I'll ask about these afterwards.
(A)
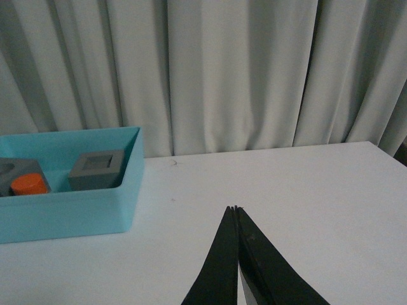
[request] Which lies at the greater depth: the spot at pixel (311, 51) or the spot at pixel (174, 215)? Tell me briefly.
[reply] Farther: the spot at pixel (311, 51)
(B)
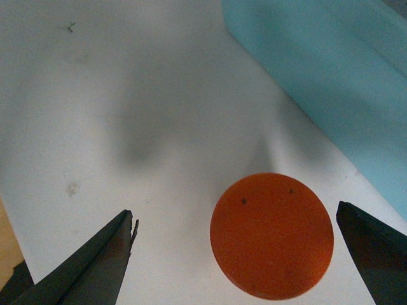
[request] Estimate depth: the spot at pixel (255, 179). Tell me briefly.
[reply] About 3.7 in from the camera.
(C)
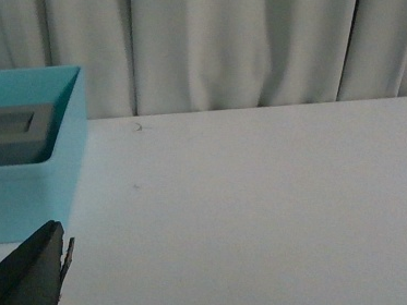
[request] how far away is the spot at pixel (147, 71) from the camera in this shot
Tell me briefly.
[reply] About 25.1 in from the camera.
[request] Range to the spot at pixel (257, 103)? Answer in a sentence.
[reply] It's 28.3 in away.
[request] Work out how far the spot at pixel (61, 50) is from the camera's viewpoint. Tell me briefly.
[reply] Close to 23.3 in.
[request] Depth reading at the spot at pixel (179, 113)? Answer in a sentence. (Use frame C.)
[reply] It's 27.1 in away.
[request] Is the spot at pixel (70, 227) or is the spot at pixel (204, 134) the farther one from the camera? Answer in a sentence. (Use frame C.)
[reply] The spot at pixel (204, 134) is more distant.
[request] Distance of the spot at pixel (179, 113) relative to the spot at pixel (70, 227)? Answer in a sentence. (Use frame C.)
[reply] My estimate is 10.8 in.
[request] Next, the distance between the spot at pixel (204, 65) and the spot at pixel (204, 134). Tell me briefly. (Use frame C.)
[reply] About 4.3 in, straight-line.
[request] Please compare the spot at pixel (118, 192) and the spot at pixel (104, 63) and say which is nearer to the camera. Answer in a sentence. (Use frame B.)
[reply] I'd say the spot at pixel (118, 192).
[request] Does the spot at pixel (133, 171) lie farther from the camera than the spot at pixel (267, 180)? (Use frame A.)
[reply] no
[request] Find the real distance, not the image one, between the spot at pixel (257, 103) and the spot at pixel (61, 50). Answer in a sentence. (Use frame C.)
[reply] That's roughly 12.6 in.
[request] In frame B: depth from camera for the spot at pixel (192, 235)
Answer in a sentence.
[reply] It's roughly 6.7 in from the lens.
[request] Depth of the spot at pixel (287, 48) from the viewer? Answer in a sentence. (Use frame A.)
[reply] The spot at pixel (287, 48) sits about 21.3 in away.
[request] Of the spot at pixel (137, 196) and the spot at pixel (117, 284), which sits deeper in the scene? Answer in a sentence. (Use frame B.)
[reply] I think the spot at pixel (137, 196).
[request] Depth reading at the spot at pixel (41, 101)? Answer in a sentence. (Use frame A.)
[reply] It's about 22.6 in away.
